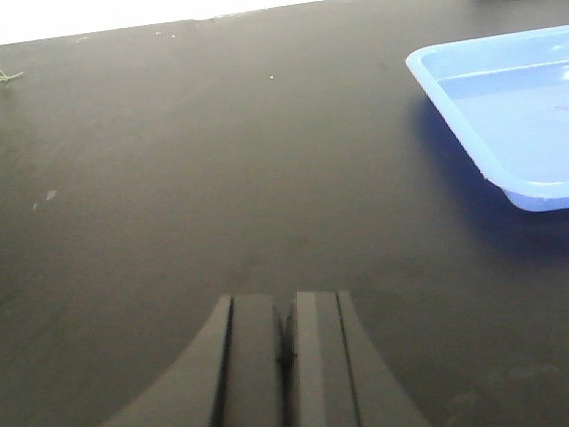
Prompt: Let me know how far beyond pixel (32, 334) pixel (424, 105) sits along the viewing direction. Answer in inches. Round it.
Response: about 6in

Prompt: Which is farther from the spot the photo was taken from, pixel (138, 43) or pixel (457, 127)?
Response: pixel (138, 43)

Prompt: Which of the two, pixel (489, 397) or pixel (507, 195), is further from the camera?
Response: pixel (507, 195)

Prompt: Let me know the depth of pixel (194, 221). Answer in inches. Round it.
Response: about 14in

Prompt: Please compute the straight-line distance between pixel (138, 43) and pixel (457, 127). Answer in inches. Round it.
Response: about 21in

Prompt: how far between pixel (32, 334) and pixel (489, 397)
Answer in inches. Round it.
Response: about 10in

